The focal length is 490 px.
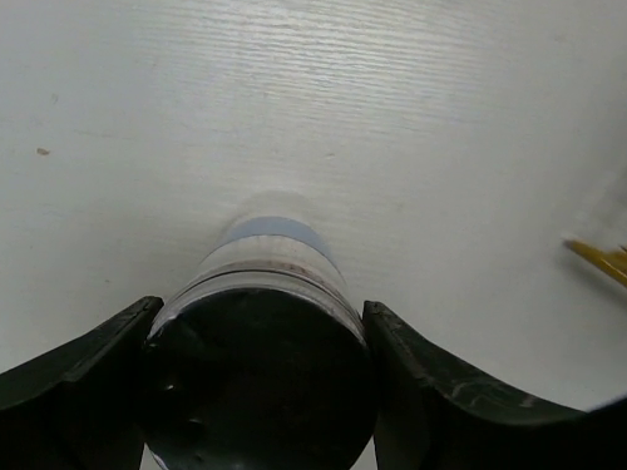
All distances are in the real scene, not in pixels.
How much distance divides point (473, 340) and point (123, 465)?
0.774 ft

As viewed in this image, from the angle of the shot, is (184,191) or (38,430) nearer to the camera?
(38,430)

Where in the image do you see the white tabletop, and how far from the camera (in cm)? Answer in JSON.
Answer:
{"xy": [138, 99], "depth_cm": 25.8}

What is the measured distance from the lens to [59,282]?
0.891 ft

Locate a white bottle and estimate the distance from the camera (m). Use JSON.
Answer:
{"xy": [265, 262], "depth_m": 0.129}

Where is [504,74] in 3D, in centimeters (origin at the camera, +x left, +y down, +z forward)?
(-10.2, -8.5, 27.1)

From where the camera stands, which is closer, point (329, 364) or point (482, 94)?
point (329, 364)

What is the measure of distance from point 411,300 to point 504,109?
116mm

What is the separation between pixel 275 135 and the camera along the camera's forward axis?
0.877 ft

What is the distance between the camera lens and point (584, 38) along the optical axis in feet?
0.89

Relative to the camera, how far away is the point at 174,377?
10.7cm

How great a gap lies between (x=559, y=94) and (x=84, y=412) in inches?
11.01

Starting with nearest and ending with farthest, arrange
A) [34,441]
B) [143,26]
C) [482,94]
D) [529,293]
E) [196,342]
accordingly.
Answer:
[34,441]
[196,342]
[143,26]
[482,94]
[529,293]

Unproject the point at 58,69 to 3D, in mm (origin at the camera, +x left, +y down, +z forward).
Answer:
(134, -87, 252)

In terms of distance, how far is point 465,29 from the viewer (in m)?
0.27

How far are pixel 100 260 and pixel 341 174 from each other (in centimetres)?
14.4

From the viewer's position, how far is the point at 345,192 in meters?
0.28

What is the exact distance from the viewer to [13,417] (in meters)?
0.06

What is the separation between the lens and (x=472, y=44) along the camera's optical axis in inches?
10.53
